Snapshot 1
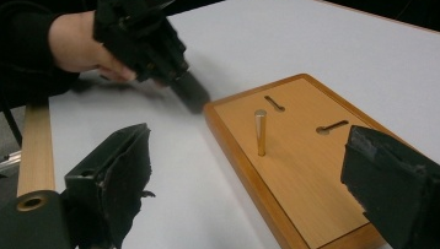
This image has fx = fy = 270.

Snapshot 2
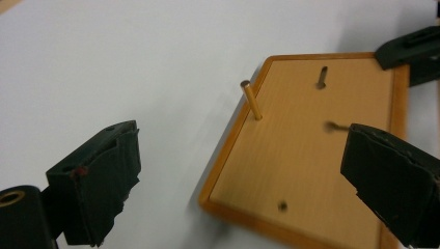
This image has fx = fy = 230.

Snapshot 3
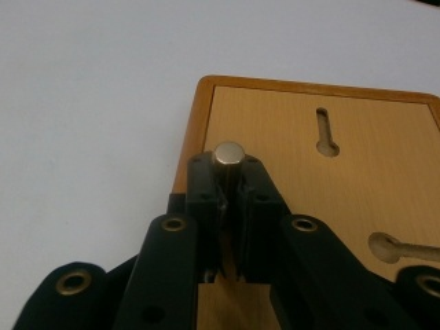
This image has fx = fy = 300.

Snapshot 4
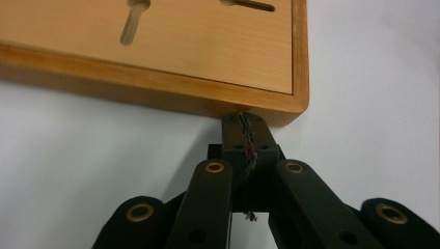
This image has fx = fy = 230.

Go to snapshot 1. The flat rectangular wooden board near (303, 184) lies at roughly 7 inches from the camera.
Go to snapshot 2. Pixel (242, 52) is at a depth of 11 inches.
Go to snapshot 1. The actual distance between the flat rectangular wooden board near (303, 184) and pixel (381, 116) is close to 5 inches.
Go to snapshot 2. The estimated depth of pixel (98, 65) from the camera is 9 inches.
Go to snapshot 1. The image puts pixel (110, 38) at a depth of 10 inches.
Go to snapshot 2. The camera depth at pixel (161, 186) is 7 inches.
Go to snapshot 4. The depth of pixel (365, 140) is 5 inches.
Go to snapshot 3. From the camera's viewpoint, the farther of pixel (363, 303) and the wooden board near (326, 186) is the wooden board near (326, 186).
